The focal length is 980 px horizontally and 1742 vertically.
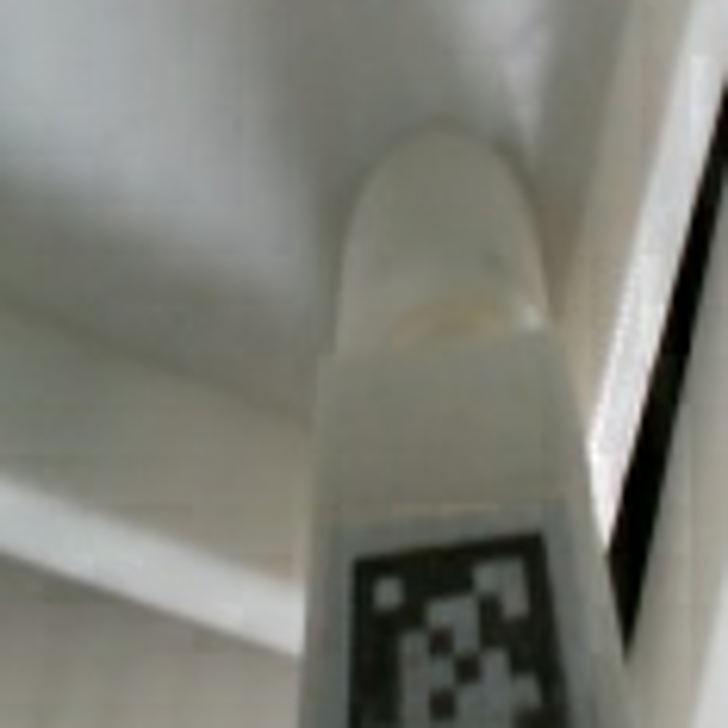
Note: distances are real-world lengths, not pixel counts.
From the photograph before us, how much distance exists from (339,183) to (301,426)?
2.6 cm

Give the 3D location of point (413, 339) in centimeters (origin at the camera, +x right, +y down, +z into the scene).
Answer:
(0.6, -0.2, 12.6)

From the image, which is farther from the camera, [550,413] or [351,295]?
[351,295]

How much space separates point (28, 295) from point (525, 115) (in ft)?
0.262

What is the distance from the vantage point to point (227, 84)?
0.153m

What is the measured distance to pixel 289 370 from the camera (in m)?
0.165

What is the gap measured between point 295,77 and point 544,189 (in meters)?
0.040

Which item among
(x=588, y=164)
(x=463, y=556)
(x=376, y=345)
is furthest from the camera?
(x=588, y=164)

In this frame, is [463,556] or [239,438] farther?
[239,438]

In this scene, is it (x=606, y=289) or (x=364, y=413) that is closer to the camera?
(x=364, y=413)

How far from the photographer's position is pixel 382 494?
0.106 m

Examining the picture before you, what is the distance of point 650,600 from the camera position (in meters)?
0.168

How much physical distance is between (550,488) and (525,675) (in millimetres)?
16

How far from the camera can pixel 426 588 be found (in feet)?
0.321

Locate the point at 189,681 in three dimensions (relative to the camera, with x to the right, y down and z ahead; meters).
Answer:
(-0.028, 0.029, 0.162)

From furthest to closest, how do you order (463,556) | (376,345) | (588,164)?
(588,164) → (376,345) → (463,556)

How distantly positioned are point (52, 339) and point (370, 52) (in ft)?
0.186

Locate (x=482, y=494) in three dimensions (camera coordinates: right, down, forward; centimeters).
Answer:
(1.3, 0.8, 10.4)

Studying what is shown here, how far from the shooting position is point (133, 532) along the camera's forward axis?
14.4 cm

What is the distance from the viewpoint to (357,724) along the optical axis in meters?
0.090

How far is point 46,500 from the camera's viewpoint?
0.143 metres

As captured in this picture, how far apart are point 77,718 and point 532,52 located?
90 mm

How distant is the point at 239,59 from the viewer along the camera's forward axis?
15.2 centimetres
